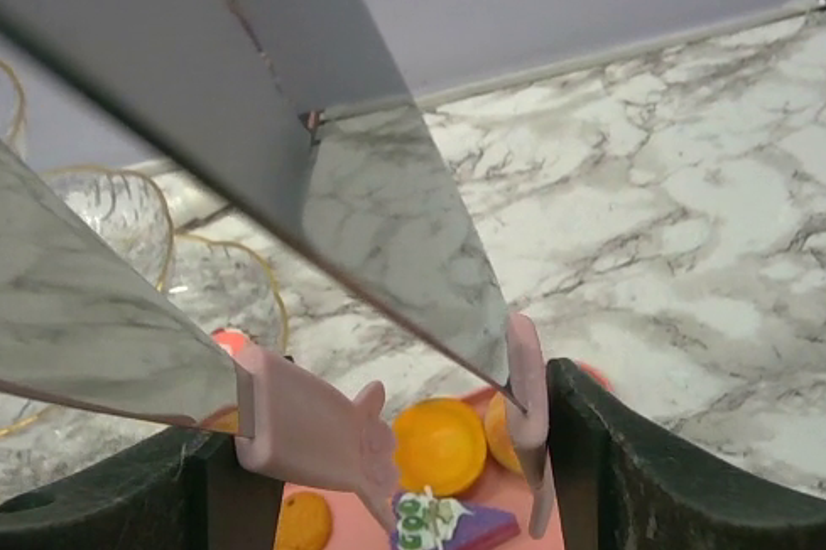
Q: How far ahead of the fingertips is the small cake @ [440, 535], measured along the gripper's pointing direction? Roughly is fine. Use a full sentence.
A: Counting only the direction the gripper points, the small cake @ [440, 535] is ahead of the jaw tips by 48 mm.
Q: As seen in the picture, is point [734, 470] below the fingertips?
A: Yes.
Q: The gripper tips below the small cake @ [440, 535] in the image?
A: No.
